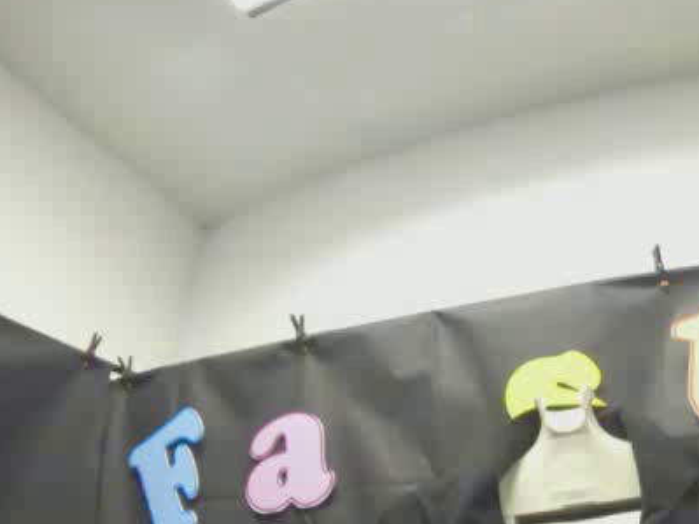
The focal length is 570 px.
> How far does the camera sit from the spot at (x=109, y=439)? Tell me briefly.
Seen from the camera, the spot at (x=109, y=439) lies at a depth of 130.3 cm.
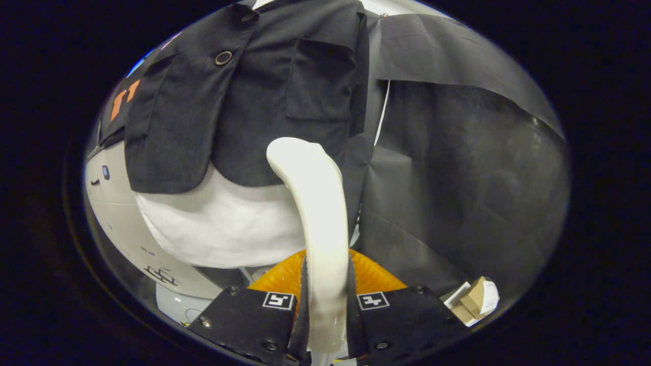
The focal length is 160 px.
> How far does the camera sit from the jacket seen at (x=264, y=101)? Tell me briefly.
Seen from the camera, the jacket seen at (x=264, y=101) lies at a depth of 16.5 cm.
